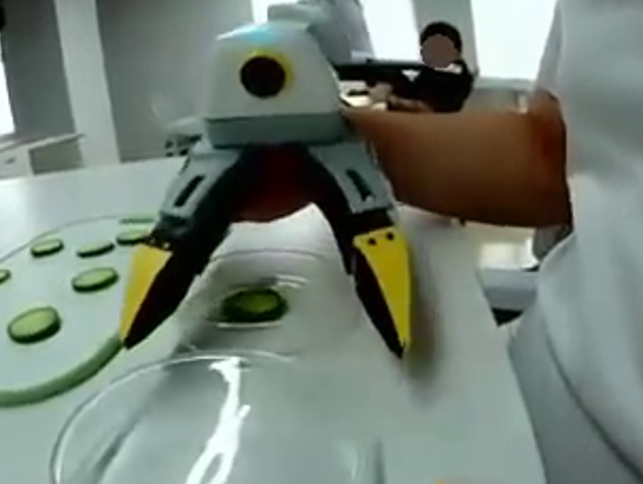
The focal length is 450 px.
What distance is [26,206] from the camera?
574 millimetres

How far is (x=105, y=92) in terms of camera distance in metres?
4.157

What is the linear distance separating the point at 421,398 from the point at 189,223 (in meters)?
0.135

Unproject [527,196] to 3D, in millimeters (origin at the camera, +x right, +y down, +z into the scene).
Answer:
(178, -41, 356)

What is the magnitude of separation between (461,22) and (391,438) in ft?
15.924

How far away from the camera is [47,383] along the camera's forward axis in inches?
6.82

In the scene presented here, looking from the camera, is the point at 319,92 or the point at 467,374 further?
the point at 319,92

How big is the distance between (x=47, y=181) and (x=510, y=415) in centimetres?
91.4

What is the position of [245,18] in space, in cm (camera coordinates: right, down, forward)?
(-68.8, -237.8, 429.9)

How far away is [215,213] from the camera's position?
0.757ft

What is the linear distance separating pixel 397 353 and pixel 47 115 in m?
4.675

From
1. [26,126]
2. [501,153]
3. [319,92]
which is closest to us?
[319,92]

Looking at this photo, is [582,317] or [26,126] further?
[26,126]

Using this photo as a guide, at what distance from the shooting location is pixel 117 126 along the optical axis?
4751 mm

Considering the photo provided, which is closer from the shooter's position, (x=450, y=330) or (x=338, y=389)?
(x=338, y=389)

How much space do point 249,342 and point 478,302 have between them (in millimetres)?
135

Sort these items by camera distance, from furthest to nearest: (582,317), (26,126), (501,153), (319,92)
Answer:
1. (26,126)
2. (501,153)
3. (319,92)
4. (582,317)

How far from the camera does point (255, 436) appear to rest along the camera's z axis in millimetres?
157

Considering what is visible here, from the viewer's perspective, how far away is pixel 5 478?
0.121 m

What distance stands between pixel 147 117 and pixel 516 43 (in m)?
4.160

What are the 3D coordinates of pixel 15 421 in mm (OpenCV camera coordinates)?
(-131, 79, 152)

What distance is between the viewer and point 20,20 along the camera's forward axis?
11.405ft

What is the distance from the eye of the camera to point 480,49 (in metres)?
4.193
